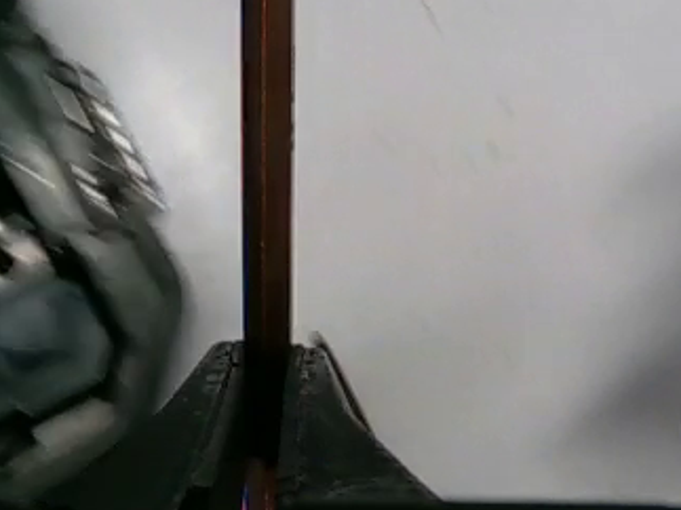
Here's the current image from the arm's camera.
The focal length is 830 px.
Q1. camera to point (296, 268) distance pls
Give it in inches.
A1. 14.3

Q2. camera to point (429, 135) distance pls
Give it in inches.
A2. 15.0

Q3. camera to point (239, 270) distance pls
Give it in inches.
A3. 14.0

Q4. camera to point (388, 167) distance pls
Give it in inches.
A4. 14.7

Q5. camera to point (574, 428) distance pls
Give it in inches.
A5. 15.4

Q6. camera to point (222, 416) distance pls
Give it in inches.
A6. 4.2

